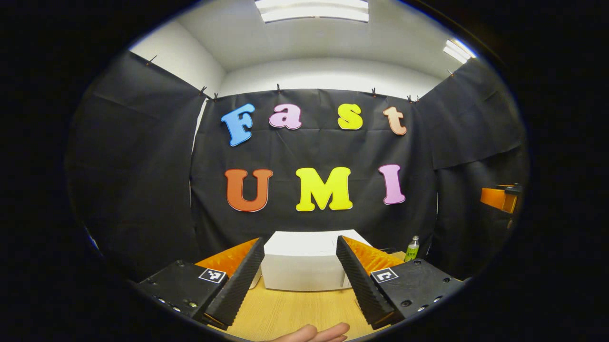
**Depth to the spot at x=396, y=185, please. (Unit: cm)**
82.1cm

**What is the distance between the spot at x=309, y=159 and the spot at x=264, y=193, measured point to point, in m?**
0.354m

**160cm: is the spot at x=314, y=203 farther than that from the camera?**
No

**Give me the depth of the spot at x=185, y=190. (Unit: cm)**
75.8cm

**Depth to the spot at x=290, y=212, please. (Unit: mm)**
836mm

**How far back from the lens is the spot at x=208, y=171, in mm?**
847mm

